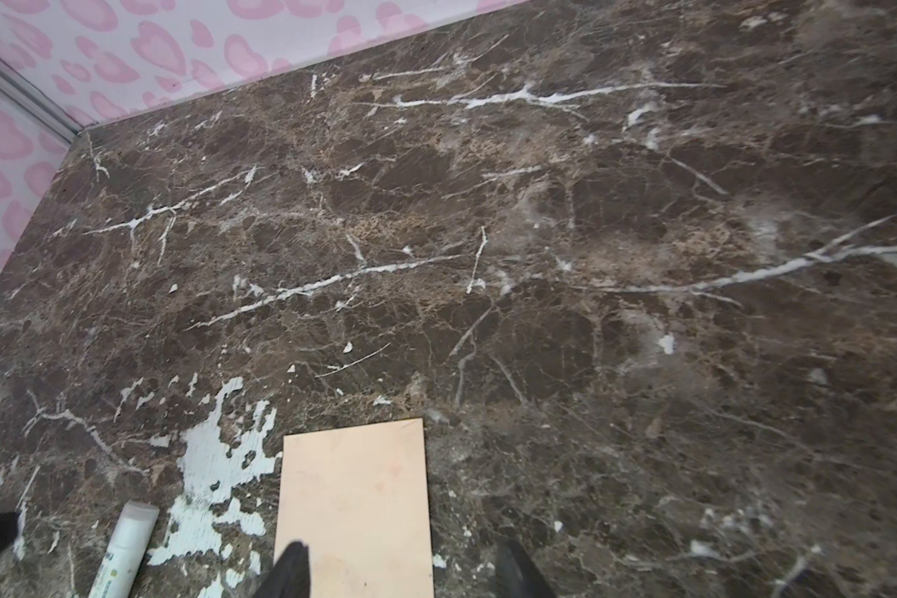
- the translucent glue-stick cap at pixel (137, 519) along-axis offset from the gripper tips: 15 cm
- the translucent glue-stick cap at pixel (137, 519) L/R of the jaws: Left
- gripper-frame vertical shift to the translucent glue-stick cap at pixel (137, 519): Down 20 cm
